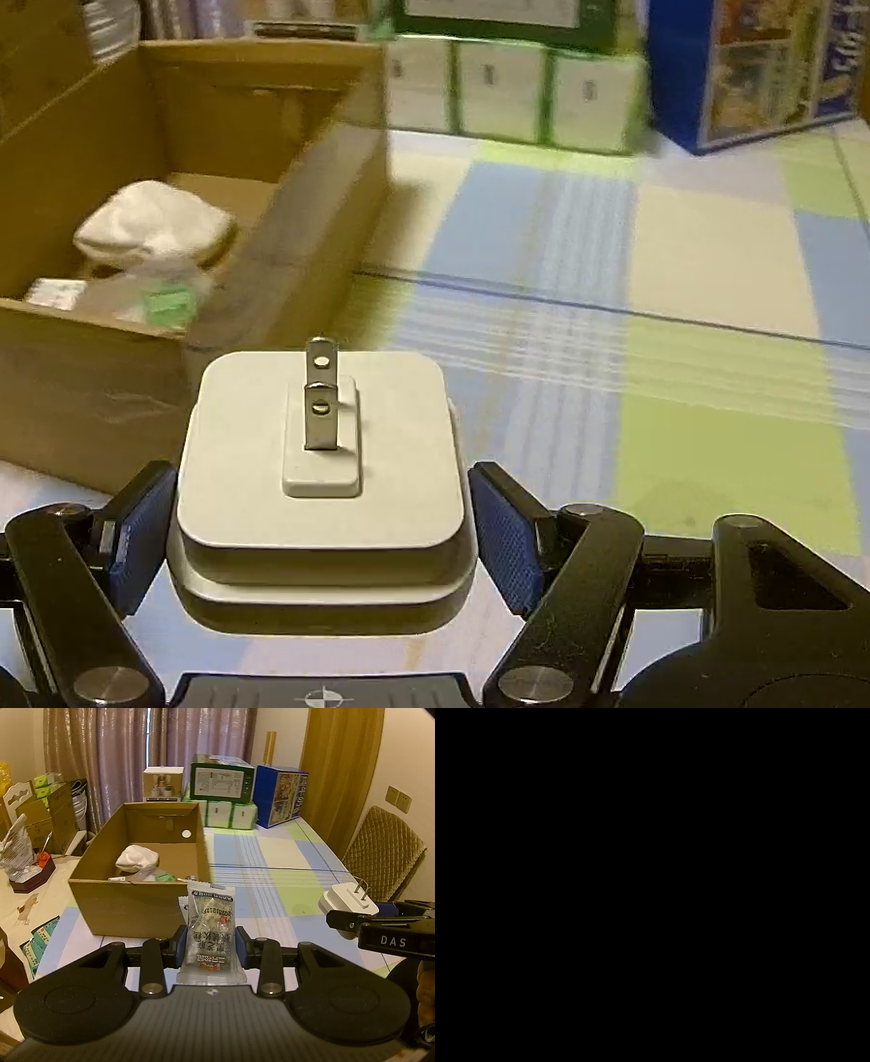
The checked tablecloth located at (664, 350) is how far from the camera?
a: 45.7 cm b: 170.9 cm c: 88.4 cm d: 330.4 cm
a
The spot at (747, 233) is how far from the camera?
a: 55.3 cm b: 5.8 cm c: 12.3 cm d: 26.1 cm
a
The white plug adapter located at (321, 476) is how far from the camera?
a: 8.6 cm b: 12.1 cm
b
The box located at (93, 370) is how far from the camera?
a: 28.5 cm b: 49.5 cm
a
The spot at (350, 97) is how far from the camera?
a: 65.0 cm b: 42.7 cm
b
The spot at (182, 630) is how far from the camera?
a: 8.0 cm b: 4.1 cm c: 15.7 cm d: 30.6 cm
d
Let me check the distance from the spot at (182, 630) to the checked tablecloth located at (664, 350).
a: 33.1 cm b: 133.4 cm c: 267.9 cm d: 66.4 cm
a
